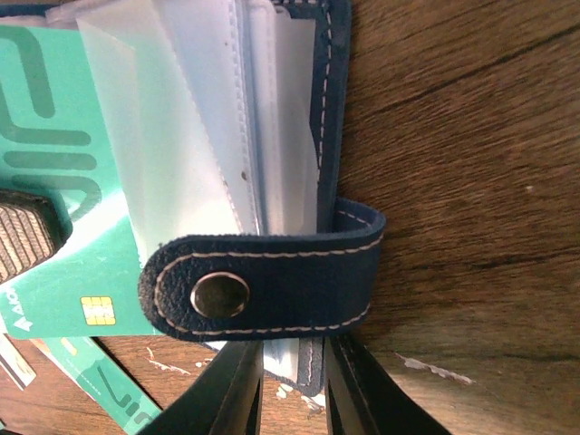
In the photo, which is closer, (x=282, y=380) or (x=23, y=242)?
(x=23, y=242)

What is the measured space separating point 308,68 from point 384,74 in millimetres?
14

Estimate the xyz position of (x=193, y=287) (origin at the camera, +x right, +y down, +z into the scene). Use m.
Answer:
(-0.015, 0.011, 0.055)

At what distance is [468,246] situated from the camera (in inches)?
2.76

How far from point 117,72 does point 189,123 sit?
0.019 metres

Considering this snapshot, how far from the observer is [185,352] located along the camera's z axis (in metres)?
0.137

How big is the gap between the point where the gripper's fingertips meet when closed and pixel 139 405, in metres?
0.125

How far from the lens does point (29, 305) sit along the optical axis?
0.331ft

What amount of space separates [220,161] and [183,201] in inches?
0.60

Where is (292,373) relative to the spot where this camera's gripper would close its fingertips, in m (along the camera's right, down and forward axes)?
(0.000, 0.009, 0.002)

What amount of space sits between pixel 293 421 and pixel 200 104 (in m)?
0.107

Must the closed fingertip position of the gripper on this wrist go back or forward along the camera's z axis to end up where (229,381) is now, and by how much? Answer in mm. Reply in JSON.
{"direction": "back", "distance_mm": 31}

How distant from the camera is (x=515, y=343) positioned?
7.3 cm

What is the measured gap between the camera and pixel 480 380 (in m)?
0.080

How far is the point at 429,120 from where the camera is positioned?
65 mm

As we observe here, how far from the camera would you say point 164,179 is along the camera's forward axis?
0.274 feet

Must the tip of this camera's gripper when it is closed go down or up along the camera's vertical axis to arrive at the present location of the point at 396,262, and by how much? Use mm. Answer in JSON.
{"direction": "up", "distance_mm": 24}

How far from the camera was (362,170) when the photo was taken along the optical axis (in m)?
0.074

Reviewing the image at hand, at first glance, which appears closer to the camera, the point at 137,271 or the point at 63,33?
the point at 63,33

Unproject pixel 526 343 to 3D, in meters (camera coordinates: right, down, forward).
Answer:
(0.049, 0.026, 0.072)

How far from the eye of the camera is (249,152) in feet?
0.240

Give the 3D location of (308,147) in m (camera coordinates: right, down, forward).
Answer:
(0.004, -0.014, 0.072)

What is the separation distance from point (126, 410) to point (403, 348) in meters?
0.166

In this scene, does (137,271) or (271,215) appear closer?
(271,215)

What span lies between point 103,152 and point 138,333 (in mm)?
57
